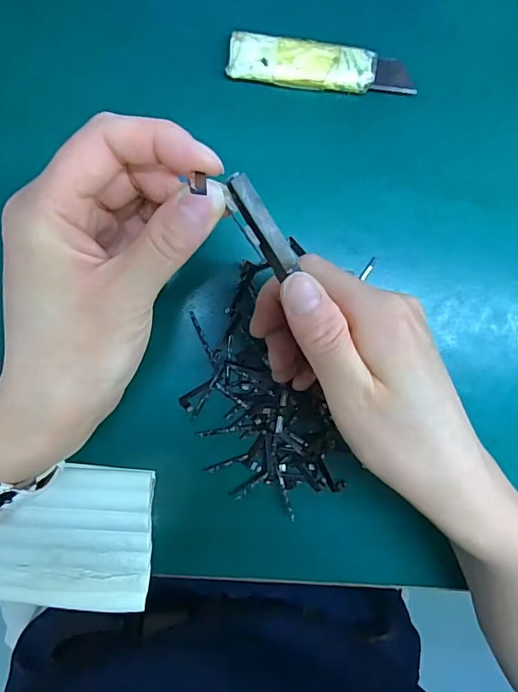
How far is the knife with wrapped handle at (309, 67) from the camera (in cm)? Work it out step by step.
Edges: (227, 55), (410, 79)
Real span: about 10.4 cm
Span in the image = sqrt((410 - 227)^2 + (79 - 55)^2) = 185 px
Focal length: about 480 px
Distance = focal length * real span / span in the image = 480 * 10.4 / 185 = 27.0 cm
